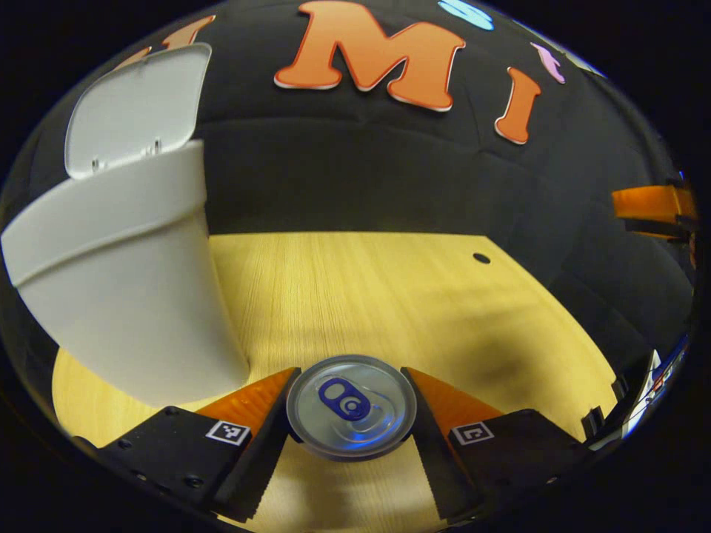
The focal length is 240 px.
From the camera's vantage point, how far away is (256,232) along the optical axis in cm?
56.9

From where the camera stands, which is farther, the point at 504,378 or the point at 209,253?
the point at 504,378

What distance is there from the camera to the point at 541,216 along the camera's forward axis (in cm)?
70.7

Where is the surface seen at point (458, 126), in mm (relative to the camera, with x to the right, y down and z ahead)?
(246, -378, 429)

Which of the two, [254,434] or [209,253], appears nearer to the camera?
[254,434]

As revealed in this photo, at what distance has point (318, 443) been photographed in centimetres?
8.1

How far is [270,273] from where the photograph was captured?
1.561 ft

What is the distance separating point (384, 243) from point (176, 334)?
0.552 metres

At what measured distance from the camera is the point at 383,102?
36.9 cm

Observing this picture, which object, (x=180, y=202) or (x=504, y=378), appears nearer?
(x=180, y=202)

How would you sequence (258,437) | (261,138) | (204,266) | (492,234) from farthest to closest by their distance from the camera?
(492,234) → (261,138) → (204,266) → (258,437)

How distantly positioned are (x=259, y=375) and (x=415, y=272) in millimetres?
410

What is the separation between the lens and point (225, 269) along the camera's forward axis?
46.6 centimetres

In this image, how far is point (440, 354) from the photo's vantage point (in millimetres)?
353

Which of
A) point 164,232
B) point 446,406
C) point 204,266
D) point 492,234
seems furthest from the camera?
point 492,234

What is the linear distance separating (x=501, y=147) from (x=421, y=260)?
44.1 cm

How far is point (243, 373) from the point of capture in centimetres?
26.3

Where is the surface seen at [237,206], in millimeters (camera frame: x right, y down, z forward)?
(-277, -162, 494)

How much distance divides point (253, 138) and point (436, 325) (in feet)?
1.780

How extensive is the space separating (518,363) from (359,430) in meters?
0.414

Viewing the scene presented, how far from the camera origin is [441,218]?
65.9 centimetres

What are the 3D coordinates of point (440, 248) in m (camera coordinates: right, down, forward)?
(0.244, -0.060, 0.651)

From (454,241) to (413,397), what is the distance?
0.683m
